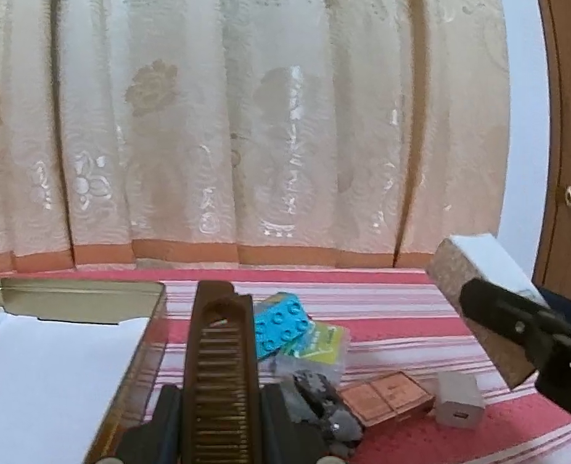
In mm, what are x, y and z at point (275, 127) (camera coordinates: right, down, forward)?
(-11, -151, 529)

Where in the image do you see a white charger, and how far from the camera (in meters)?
[459,400], 0.233 meters

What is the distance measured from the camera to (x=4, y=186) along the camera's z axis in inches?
16.82

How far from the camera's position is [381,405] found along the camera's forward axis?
232mm

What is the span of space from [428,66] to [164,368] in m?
0.565

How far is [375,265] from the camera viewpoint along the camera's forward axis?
623mm

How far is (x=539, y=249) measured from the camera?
821 millimetres

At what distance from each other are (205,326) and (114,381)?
16.5cm

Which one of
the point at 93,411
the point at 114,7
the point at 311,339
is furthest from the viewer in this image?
the point at 114,7

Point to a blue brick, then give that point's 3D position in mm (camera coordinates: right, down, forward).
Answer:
[280,326], at (-3, 74, 289)

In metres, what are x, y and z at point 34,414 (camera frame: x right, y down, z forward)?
(-0.164, 0.116, 0.185)

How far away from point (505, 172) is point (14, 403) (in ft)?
2.617

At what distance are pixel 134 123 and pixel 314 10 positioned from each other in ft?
1.008

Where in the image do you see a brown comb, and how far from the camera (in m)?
(222, 410), 0.102 m

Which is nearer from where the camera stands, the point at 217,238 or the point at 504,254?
the point at 504,254

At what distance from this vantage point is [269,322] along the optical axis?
0.286m

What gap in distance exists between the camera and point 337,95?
1.805 feet

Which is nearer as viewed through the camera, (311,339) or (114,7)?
(311,339)

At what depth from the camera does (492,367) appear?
0.322 meters

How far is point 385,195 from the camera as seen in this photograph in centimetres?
59.7

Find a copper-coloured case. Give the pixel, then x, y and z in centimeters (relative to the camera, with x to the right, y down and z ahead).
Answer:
[385,400], at (7.3, 11.3, 23.7)
